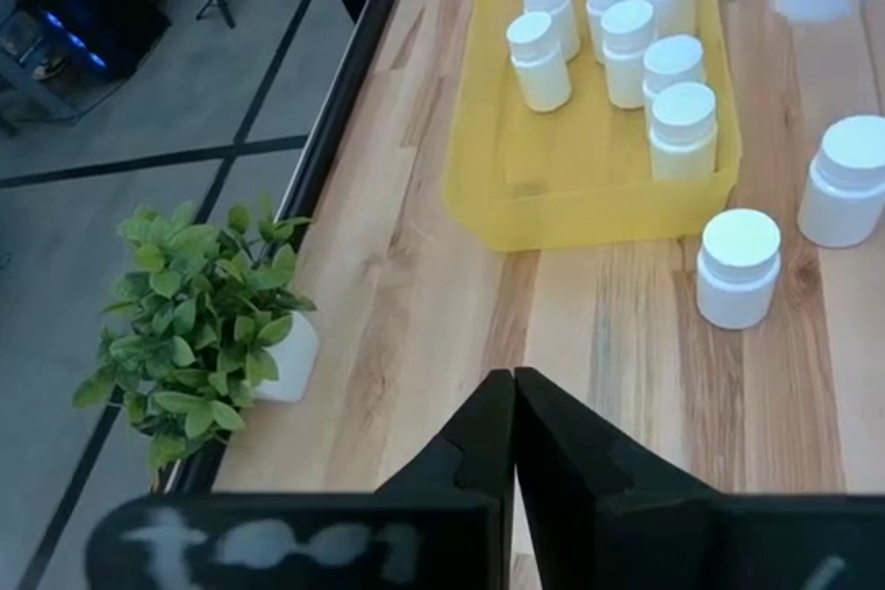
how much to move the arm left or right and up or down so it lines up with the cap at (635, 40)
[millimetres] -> It needs 103 mm right and 100 mm up.
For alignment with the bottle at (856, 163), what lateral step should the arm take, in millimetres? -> Something like 182 mm right.
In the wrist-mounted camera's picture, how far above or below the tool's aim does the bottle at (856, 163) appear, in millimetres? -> The bottle at (856, 163) is 30 mm up.
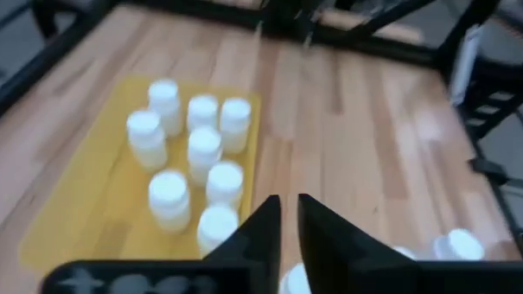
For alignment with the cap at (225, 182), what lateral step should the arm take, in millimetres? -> Something like 53 mm left.
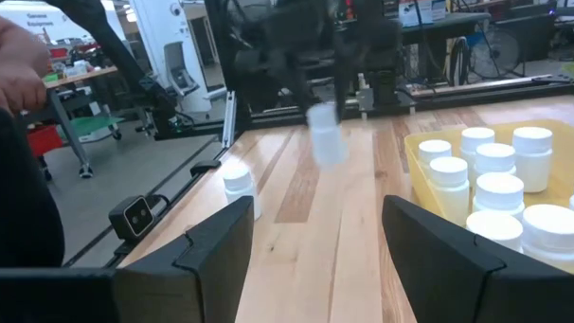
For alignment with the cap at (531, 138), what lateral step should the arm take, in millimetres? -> Something like 256 mm right.
